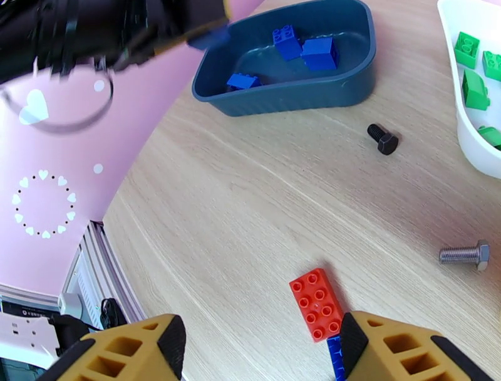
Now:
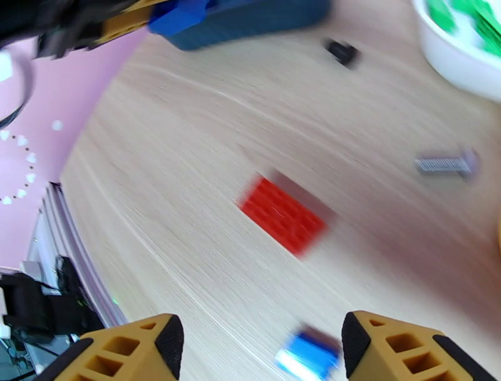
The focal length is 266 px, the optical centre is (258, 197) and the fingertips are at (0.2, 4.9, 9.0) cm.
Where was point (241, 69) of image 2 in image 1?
[286, 146]
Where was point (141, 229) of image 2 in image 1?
[194, 290]
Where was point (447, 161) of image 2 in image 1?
[464, 255]
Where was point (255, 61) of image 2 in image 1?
[299, 138]
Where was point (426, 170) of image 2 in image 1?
[444, 260]
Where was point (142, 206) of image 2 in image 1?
[194, 269]
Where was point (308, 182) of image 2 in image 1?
[346, 266]
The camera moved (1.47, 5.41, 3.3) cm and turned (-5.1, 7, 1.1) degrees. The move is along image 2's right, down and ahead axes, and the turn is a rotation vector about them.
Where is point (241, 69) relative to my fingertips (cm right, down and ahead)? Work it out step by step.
In image 1: (286, 146)
Lens distortion: too large to triangulate
Depth ~ 26.3 cm
Right of the camera ~ -1.9 cm
Down from the camera ~ -13.9 cm
From the fingertips = (right, down, depth) - fingertips = (-1.9, -13.9, 26.3) - (0.2, 4.9, 9.0) = (-2.1, -18.8, 17.3) cm
If I closed now, would that point be between the fingertips? no
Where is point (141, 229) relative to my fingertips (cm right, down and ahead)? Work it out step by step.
In image 1: (194, 290)
Lens distortion: too large to triangulate
Depth ~ 27.1 cm
Right of the camera ~ -12.9 cm
Down from the camera ~ 3.5 cm
From the fingertips = (right, down, depth) - fingertips = (-12.9, 3.5, 27.1) - (0.2, 4.9, 9.0) = (-13.1, -1.4, 18.1) cm
If I closed now, would that point be between the fingertips? no
